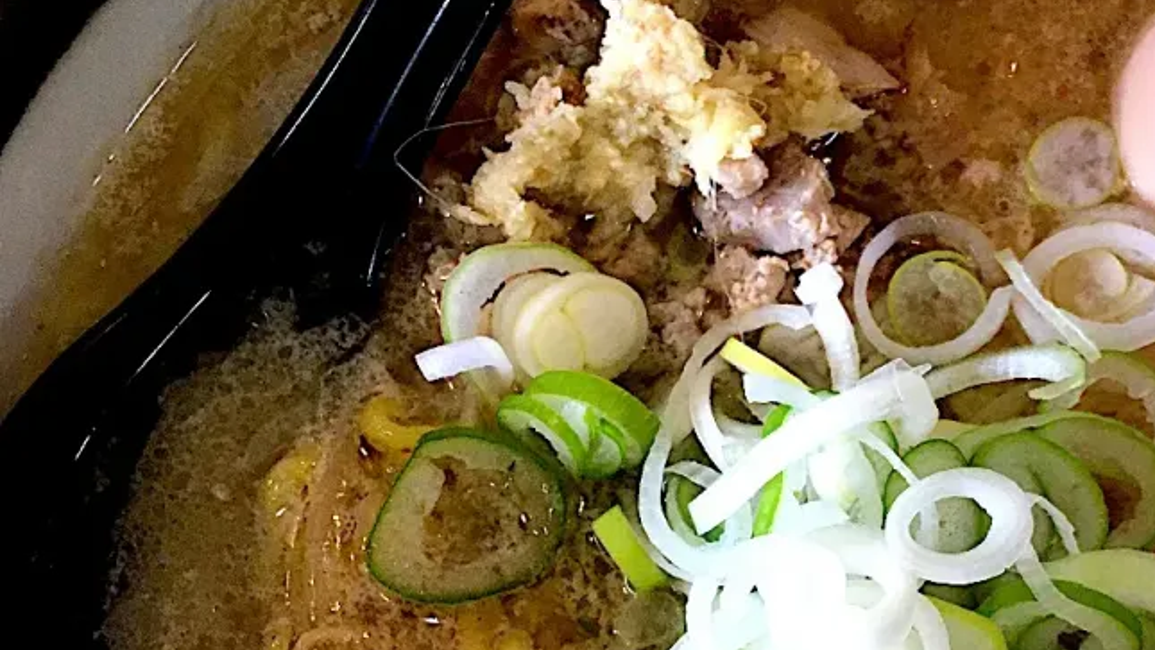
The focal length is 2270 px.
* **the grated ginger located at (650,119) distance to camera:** 25 centimeters
